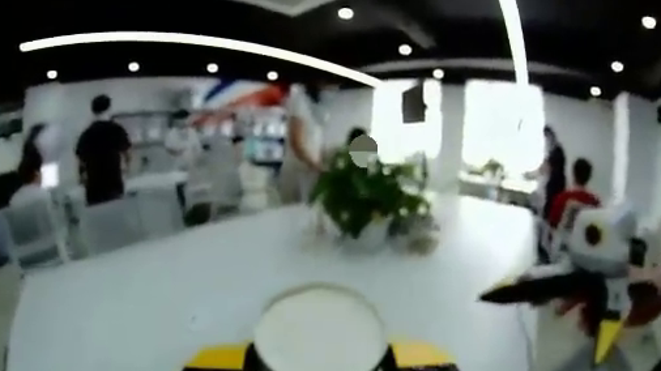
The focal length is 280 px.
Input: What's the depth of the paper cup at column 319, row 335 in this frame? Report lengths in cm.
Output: 9.8 cm
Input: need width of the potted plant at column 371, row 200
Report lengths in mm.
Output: 331 mm
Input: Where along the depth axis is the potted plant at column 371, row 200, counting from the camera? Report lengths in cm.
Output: 81.1 cm
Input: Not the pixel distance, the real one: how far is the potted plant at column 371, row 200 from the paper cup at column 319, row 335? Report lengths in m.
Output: 0.742 m
